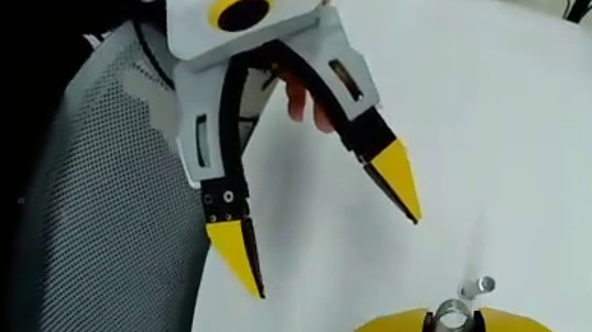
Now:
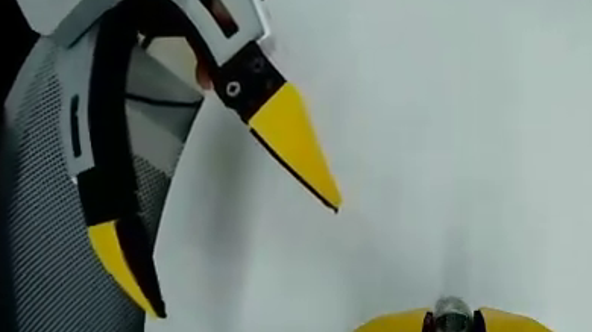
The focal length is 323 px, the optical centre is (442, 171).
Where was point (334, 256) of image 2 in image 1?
[376, 254]
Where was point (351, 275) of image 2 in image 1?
[388, 268]
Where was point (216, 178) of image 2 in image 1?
[270, 185]
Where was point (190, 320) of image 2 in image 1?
[240, 303]
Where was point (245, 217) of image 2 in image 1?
[299, 219]
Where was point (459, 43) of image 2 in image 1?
[472, 96]
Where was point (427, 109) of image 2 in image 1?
[447, 148]
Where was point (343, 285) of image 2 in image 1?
[382, 275]
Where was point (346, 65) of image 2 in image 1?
[383, 105]
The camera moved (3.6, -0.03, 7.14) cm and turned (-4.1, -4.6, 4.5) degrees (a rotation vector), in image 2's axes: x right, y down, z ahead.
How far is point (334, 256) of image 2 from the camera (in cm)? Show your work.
In image 1: (376, 254)
Lens distortion: too large to triangulate
Estimated depth ≈ 17.8 cm
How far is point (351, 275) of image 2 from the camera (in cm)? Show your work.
In image 1: (388, 268)
Lens distortion: too large to triangulate
Estimated depth ≈ 17.4 cm
